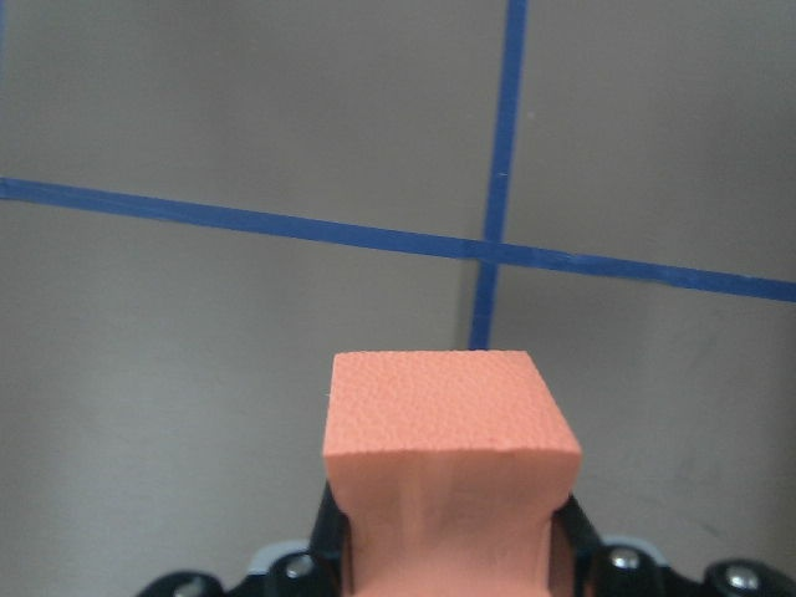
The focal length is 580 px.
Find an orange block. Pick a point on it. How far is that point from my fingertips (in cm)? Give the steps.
Where the fingertips would meet: pixel (443, 508), depth ≈ 16.0 cm
Orange block: pixel (452, 450), depth ≈ 13.5 cm
Forward = object depth − fingertip depth = 13.5 − 16.0 = -2.5 cm
Right of the fingertips ≈ 0.0 cm
Down from the fingertips ≈ -2.2 cm
Straight-line distance = √(forward² + right² + down²) = √((-2.5)² + 0.0² + (-2.2)²) = 3.3 cm
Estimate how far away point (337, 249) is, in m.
0.275
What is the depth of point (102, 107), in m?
0.268
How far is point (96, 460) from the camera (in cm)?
27.3
